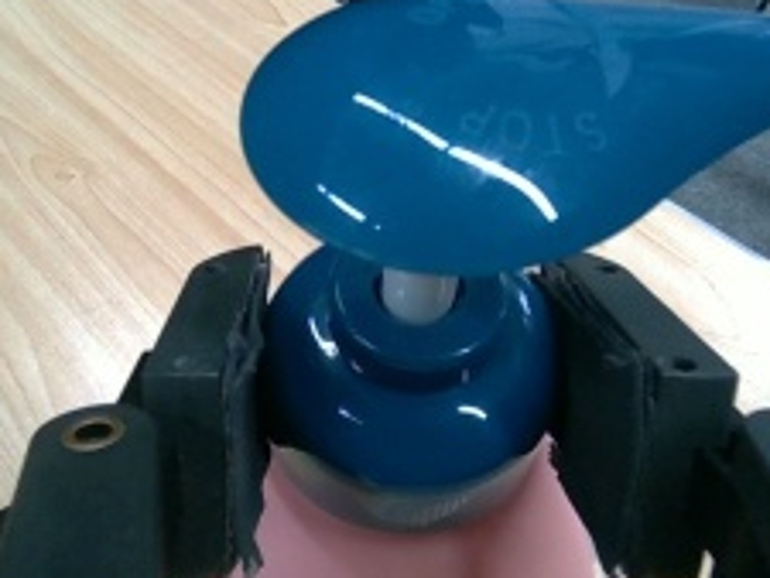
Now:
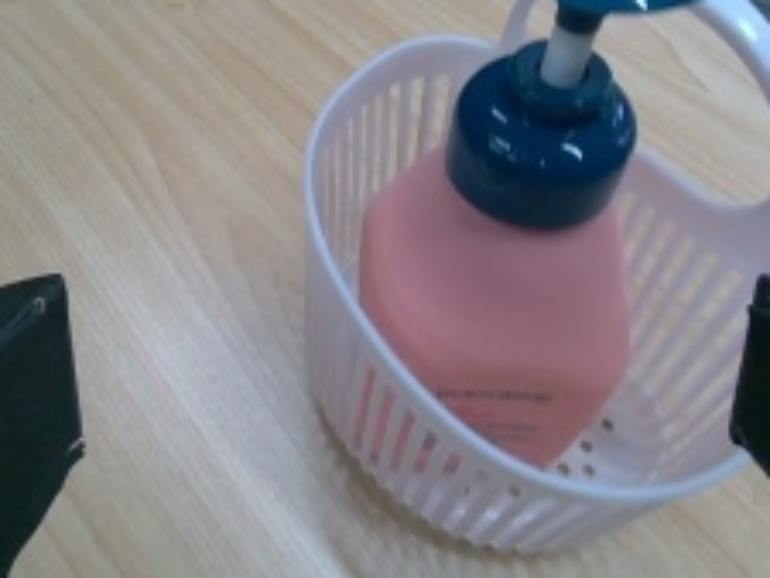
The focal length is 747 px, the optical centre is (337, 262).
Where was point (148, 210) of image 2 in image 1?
[29, 427]
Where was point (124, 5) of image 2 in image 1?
[10, 177]
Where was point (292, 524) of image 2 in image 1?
out of view
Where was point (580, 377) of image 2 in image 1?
out of view
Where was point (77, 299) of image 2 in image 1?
out of view
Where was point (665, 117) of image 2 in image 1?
hidden
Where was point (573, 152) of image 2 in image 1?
moved
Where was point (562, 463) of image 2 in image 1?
out of view
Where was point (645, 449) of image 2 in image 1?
out of view
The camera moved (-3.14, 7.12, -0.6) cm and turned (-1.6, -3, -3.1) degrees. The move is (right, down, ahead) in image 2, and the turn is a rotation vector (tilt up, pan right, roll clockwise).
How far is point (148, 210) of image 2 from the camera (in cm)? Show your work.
Same point in image 1: (29, 427)
Lens distortion: small
Without the rotation = (29, 427) rotated by (1.6, 3, 3.1) degrees = (68, 387)
Disparity in y = 387 - 210 = 177 px
Pixels from centre = 387 - 262 = 125 px
Depth = (focal length * move down - pixels from centre * move ahead) / disparity = (747 * 7.12 - 125 * (-0.6)) / 177 = (5318.64 - (-75)) / 177 = 5393.64 / 177 = 30.5 cm
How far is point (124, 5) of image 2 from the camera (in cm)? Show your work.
Same point in image 1: (10, 177)
Lens distortion: small
Without the rotation = (10, 177) rotated by (1.6, 3, 3.1) degrees = (60, 142)
Disparity in y = 142 - 5 = 137 px
Pixels from centre = 142 - 262 = -120 px
Depth = (focal length * move down - pixels from centre * move ahead) / disparity = (747 * 7.12 - (-120) * (-0.6)) / 137 = (5318.64 - 72) / 137 = 5246.64 / 137 = 38.3 cm
